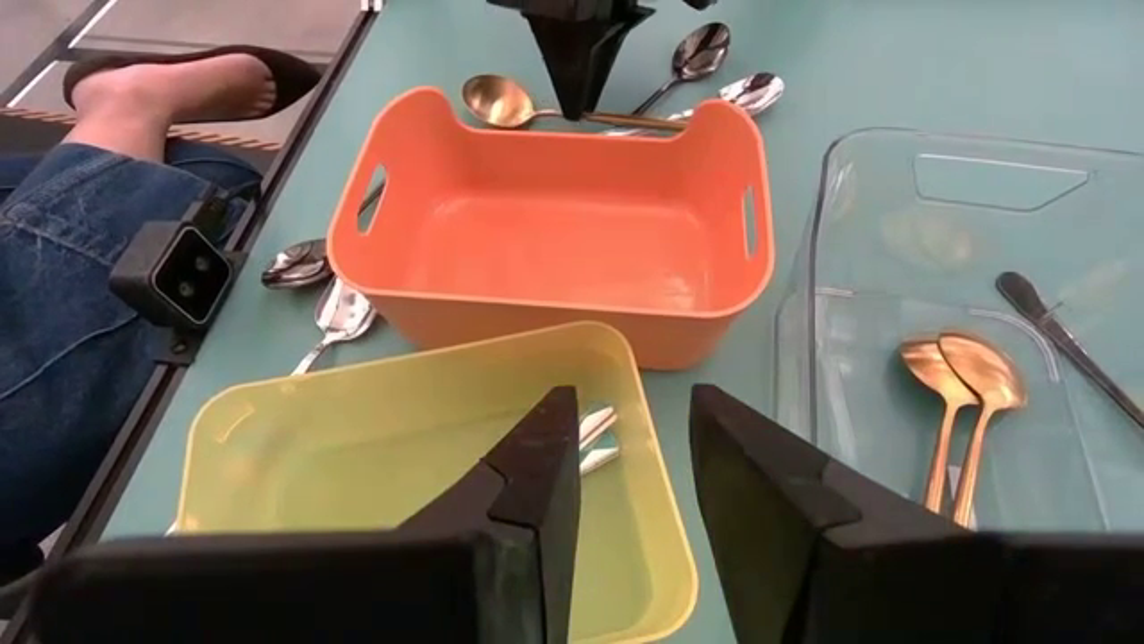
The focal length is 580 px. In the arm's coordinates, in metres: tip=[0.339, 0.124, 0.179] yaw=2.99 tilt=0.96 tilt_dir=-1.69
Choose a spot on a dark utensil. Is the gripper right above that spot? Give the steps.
Dark utensil: pixel (1073, 358)
Where the gripper would land: (611, 591)
Gap right in the picture ≈ 0.257 m
Gap up in the picture ≈ 0.116 m
Picture right, in the arm's axes = (cos(yaw), sin(yaw)) = (cos(2.99), sin(2.99)) = (-0.989, 0.151)
Picture up, in the arm's axes = (-sin(yaw), cos(yaw)) = (-0.151, -0.989)
Move = gap right × picture right + gap up × picture up = 0.257 × (-0.989, 0.151) + 0.116 × (-0.151, -0.989) = (-0.272, -0.076) m
Goal = tip + move = (0.339, 0.124) + (-0.272, -0.076) = (0.067, 0.048) m
Distance to move = √((-0.272)² + (-0.076)²) = 0.282 m
Lined up (within 0.02 m)? 0.282 ≥ 0.02, so no
